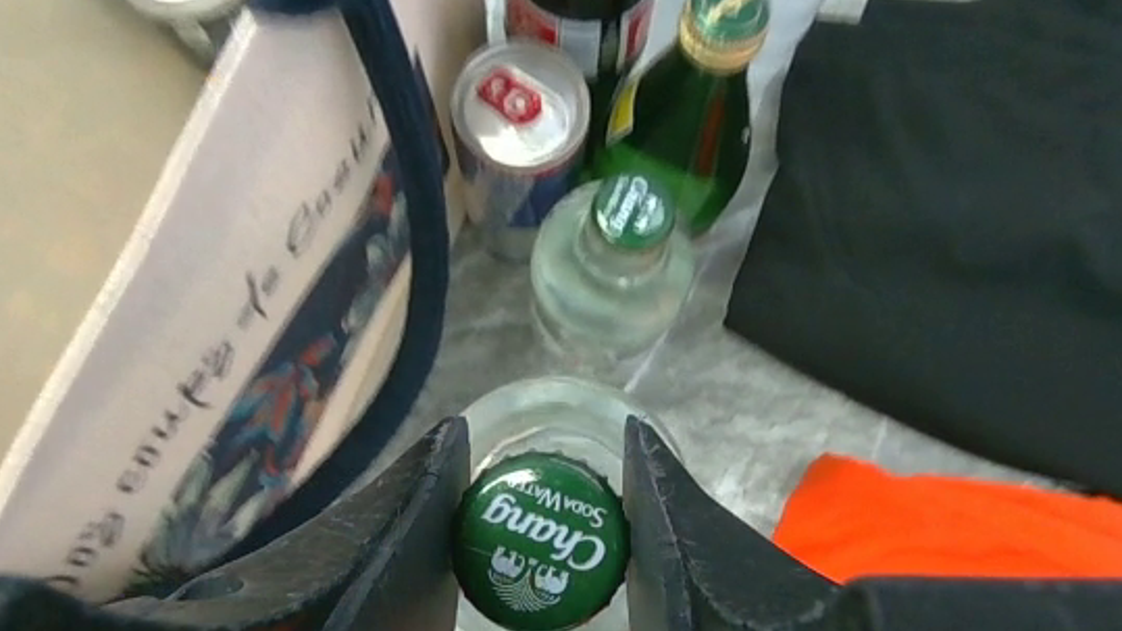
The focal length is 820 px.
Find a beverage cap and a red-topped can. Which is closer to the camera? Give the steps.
Beverage cap: pixel (542, 542), depth ≈ 12.2 cm
Red-topped can: pixel (519, 98), depth ≈ 30.3 cm
Compare the depths: 12.2 < 30.3
Closer: beverage cap
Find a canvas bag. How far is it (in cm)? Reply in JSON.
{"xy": [240, 365], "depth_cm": 23.8}
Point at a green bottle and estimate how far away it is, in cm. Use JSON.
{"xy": [679, 125], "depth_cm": 31.0}
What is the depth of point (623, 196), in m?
0.261
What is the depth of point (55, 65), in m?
0.311
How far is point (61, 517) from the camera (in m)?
0.187
